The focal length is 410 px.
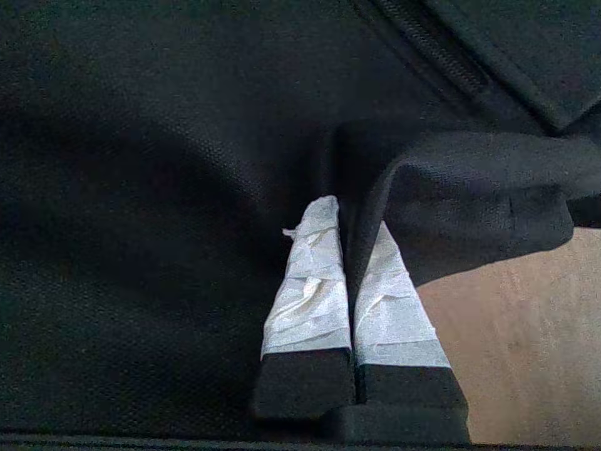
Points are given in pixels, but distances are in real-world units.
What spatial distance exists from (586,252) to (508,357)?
0.425 ft

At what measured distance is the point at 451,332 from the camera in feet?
1.23

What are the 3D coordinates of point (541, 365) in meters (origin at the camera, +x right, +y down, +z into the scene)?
(0.251, 0.145, 0.415)

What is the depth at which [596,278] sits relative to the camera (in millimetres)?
408

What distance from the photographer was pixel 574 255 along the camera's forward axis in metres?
0.40

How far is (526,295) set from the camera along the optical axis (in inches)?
15.28

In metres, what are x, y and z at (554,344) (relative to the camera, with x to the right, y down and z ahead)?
(0.263, 0.123, 0.413)

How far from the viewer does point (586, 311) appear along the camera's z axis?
41.4 cm

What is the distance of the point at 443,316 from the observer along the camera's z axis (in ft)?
1.21

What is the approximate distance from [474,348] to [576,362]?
5.40 inches

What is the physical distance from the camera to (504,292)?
14.99 inches

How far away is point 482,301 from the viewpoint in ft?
1.24

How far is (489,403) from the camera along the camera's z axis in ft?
1.33

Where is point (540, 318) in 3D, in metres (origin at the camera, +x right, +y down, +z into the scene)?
(0.240, 0.093, 0.400)

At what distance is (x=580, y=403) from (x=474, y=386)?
0.15 m
